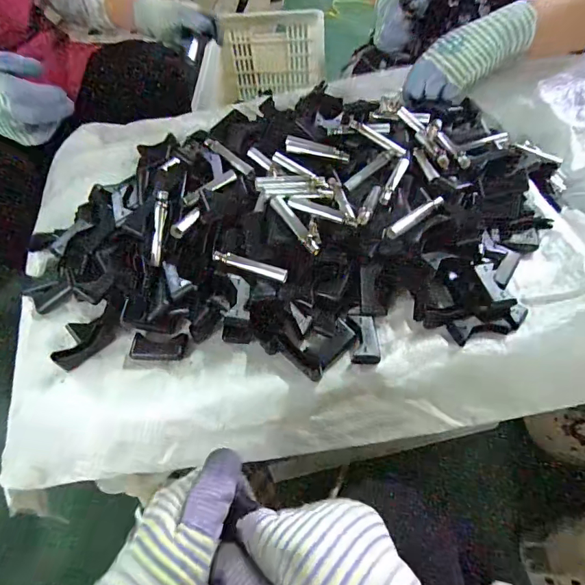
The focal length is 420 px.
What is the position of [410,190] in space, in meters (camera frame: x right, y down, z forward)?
(0.143, -0.123, 0.501)

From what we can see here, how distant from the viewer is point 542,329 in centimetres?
43.7

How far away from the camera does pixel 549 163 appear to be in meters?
0.577

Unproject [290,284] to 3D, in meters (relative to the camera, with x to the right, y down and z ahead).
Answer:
(-0.002, -0.008, 0.438)

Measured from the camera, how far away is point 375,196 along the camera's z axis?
1.611 feet

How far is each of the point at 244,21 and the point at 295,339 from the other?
1.118 meters

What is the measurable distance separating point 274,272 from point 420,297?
0.163m

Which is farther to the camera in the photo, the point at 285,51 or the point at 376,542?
the point at 285,51

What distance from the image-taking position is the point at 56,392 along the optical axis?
429mm

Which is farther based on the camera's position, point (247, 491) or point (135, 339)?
point (135, 339)

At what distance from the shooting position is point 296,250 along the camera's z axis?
1.450 feet

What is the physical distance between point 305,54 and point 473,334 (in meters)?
1.078

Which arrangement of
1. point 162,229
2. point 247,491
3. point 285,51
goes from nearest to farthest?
point 247,491 → point 162,229 → point 285,51

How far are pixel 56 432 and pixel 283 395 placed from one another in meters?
0.232

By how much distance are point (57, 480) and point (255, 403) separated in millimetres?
206

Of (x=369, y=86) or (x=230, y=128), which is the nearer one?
(x=230, y=128)

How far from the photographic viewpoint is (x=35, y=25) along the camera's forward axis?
2.626ft

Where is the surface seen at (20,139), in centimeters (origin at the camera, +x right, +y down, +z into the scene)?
(-35.8, -20.1, 54.6)

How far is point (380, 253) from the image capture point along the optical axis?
453 mm

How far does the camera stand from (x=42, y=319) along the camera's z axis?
474 millimetres

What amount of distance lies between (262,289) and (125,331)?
159 millimetres

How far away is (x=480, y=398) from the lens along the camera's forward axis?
0.423m

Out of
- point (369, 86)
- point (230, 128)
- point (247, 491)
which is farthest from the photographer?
point (369, 86)
